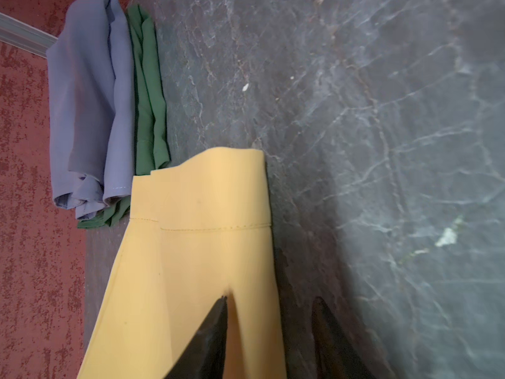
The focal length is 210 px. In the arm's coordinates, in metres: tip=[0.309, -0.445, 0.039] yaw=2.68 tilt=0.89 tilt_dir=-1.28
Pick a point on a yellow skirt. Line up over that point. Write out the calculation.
Yellow skirt: at (213, 212)
Where the gripper would land: (300, 292)
Offset right in the image ~ -0.030 m
Offset up in the image ~ 0.041 m
Image right, in the arm's axes = (cos(yaw), sin(yaw)) = (cos(2.68), sin(2.68)) = (-0.895, 0.445)
Image up, in the arm's axes = (-sin(yaw), cos(yaw)) = (-0.445, -0.895)
Move = offset right * image right + offset up * image up = -0.030 * (-0.895, 0.445) + 0.041 * (-0.445, -0.895) = (0.009, -0.050) m
Target = tip + move = (0.309, -0.445) + (0.009, -0.050) = (0.318, -0.495) m
Distance to move = sqrt(0.009**2 + (-0.050)**2) = 0.051 m
Lined up to begin with (within 0.02 m)? 0.051 >= 0.02, so no
